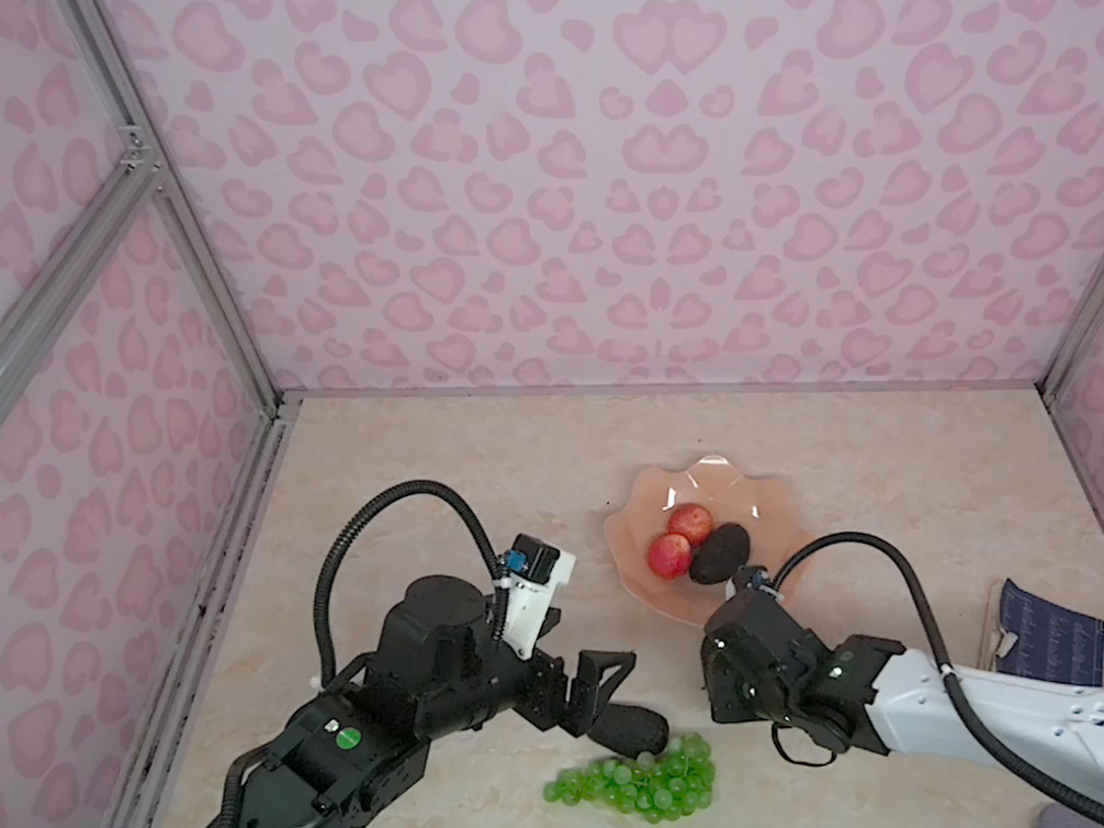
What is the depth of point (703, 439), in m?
1.173
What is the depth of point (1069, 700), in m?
0.509
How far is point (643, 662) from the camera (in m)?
0.954
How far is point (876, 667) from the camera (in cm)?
61.5
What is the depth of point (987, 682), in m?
0.554
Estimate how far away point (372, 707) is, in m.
0.582
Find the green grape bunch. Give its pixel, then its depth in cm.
(675, 779), 81.9 cm
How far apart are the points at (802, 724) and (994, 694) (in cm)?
15.6
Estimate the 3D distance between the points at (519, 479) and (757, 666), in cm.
53.2
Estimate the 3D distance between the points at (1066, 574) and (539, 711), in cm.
72.9
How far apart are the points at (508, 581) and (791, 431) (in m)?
0.672
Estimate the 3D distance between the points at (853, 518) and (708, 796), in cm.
42.6
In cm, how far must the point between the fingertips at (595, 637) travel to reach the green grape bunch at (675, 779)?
19.0
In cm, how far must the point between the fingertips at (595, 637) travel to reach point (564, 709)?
9.4
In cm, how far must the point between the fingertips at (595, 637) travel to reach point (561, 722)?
9.7
